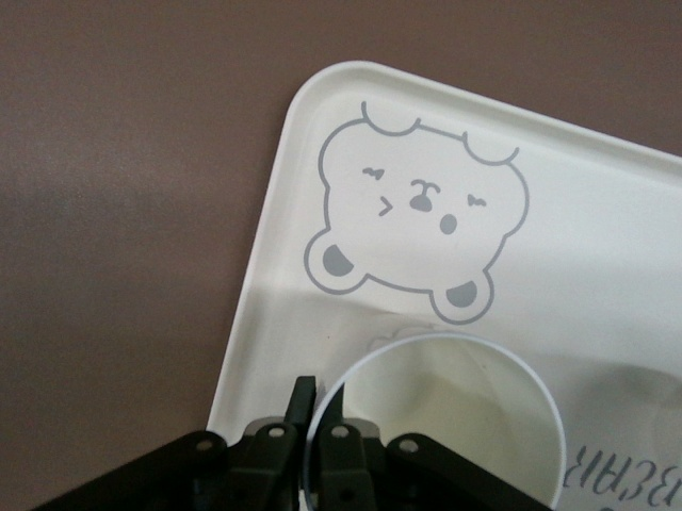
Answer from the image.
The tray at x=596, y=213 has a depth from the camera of 0.203 m.
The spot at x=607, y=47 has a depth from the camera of 0.201 m.
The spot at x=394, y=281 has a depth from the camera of 0.197 m.
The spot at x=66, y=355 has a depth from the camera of 0.192 m.
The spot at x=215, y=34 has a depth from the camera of 0.188 m.
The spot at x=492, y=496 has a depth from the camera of 0.090 m.
